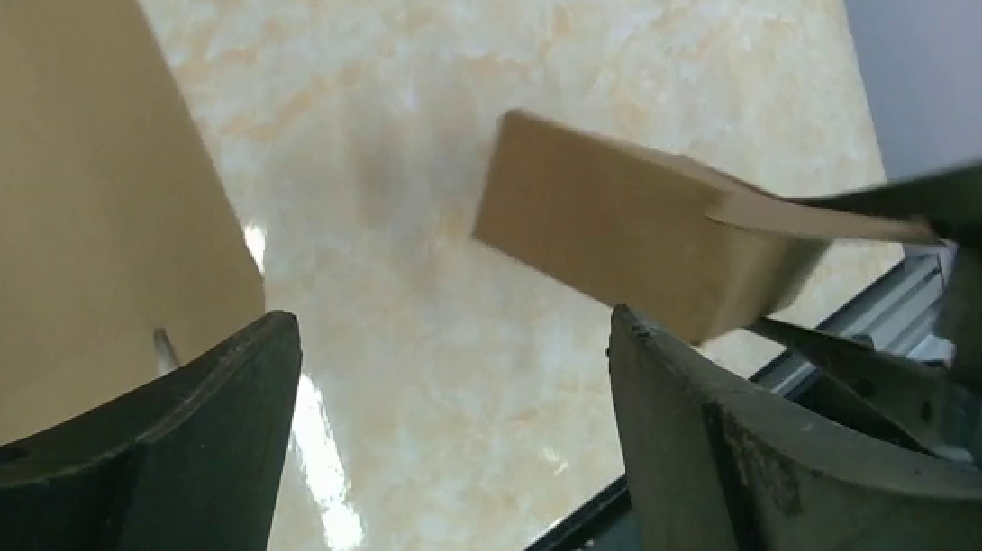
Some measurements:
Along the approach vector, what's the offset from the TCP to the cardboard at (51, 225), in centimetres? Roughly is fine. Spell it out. eight centimetres
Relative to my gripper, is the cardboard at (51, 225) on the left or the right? left
